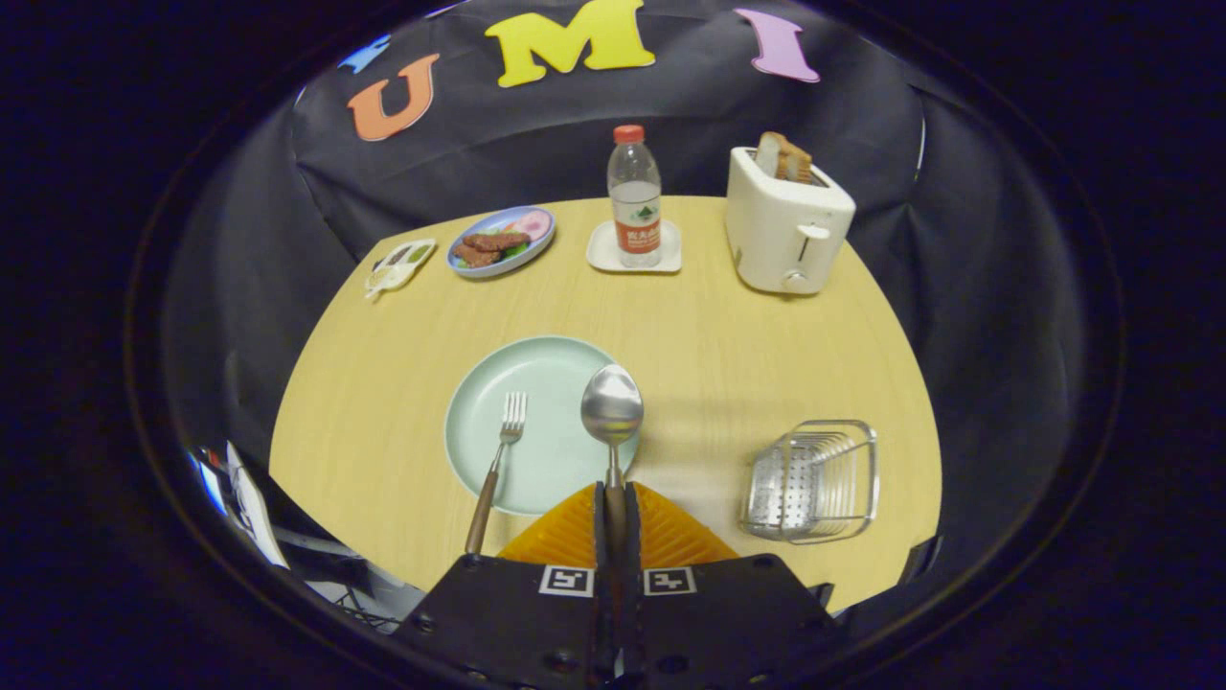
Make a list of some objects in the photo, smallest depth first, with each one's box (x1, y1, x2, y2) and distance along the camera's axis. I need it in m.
- metal wire rack: [740, 420, 879, 544], 0.230 m
- bread slice: [755, 131, 811, 184], 0.269 m
- light green plate: [444, 335, 614, 515], 0.276 m
- white toaster: [725, 147, 855, 294], 0.286 m
- plastic water bottle: [607, 125, 661, 268], 0.289 m
- fork with brown handle: [465, 392, 528, 554], 0.307 m
- brown meat piece: [453, 243, 501, 268], 0.446 m
- brown meat piece: [464, 233, 529, 252], 0.458 m
- white square tray: [586, 219, 682, 273], 0.462 m
- blue oval plate: [447, 206, 556, 278], 0.528 m

